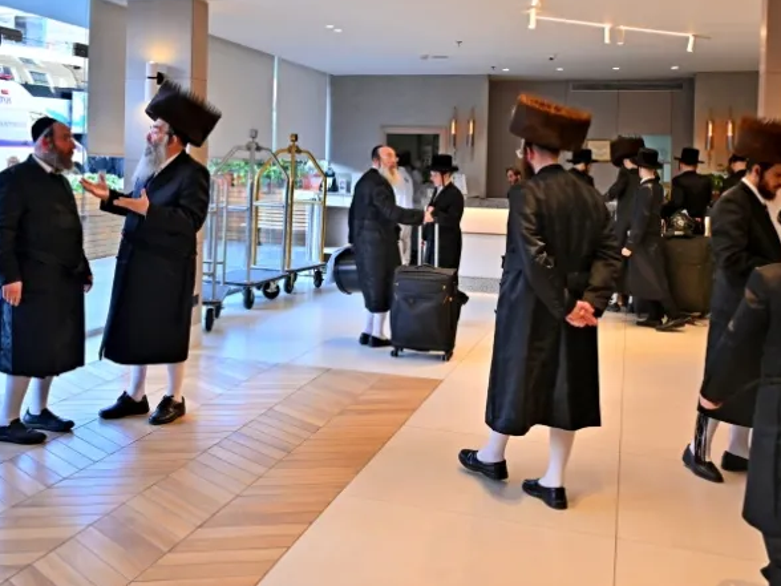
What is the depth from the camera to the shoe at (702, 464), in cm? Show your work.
Edge pixels: (682, 452), (723, 482)
Actual size parallel to the image plane ~ 26.3 cm
Size in pixels = sqrt((723 - 682)**2 + (482 - 452)**2) = 51 px
Focal length ~ 910 px
Depth = focal length * actual size / size in pixels = 910 * 26.3 / 51 = 469.3 cm
